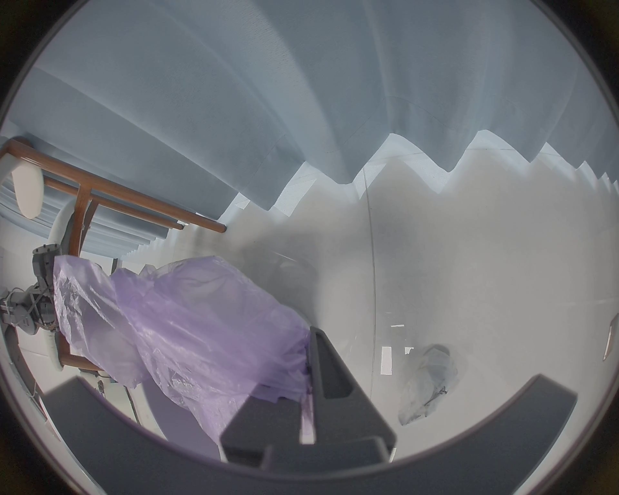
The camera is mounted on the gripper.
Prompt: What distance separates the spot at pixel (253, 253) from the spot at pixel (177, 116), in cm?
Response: around 31.5 cm

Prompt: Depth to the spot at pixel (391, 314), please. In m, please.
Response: around 0.239 m

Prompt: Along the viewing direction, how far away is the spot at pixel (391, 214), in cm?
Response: around 26.8 cm

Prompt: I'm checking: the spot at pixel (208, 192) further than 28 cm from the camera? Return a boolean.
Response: true

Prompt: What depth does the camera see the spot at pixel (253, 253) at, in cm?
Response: around 40.0 cm

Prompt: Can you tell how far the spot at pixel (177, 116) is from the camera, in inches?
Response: around 5.6 in

